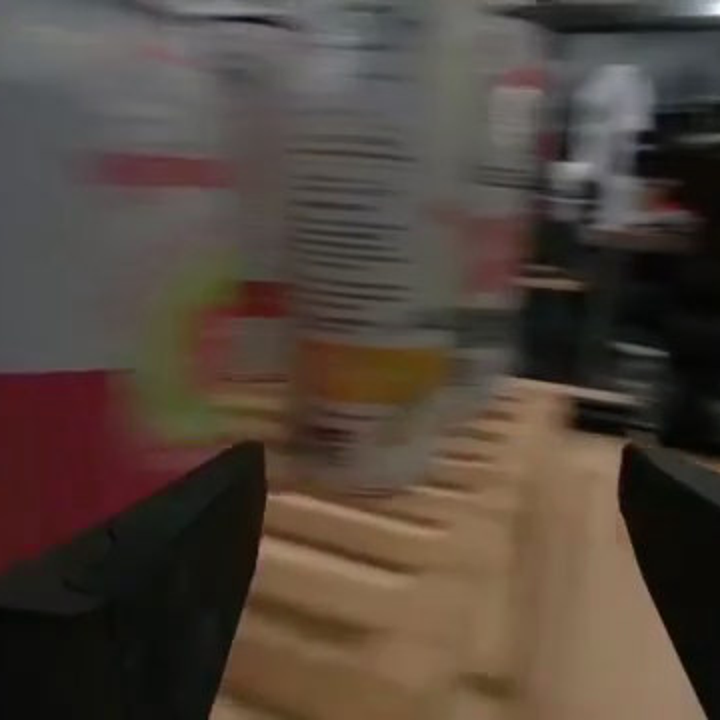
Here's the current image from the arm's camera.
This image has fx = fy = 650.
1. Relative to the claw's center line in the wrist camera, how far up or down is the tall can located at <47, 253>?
Up 3.6 cm.
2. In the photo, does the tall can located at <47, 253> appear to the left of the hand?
Yes.
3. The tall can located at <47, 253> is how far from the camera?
Approx. 11.0 cm.
